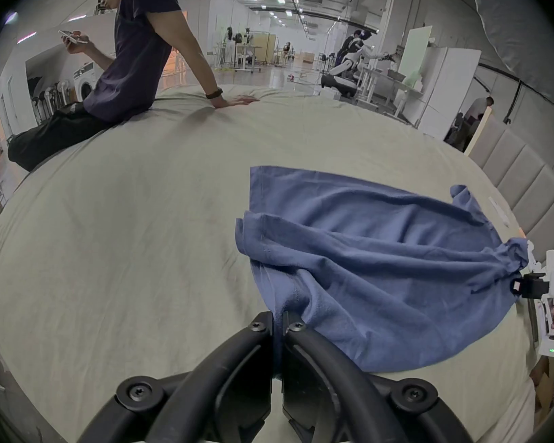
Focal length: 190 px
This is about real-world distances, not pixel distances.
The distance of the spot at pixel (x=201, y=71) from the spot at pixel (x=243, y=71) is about 499.5 cm.
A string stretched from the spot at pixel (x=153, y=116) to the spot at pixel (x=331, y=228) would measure 59.0 cm.
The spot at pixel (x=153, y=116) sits 45.1 cm from the camera.
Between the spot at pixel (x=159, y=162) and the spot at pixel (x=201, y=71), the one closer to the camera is the spot at pixel (x=159, y=162).
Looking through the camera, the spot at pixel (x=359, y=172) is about 34.0 cm away.
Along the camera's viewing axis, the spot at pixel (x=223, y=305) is 15.7 cm out.
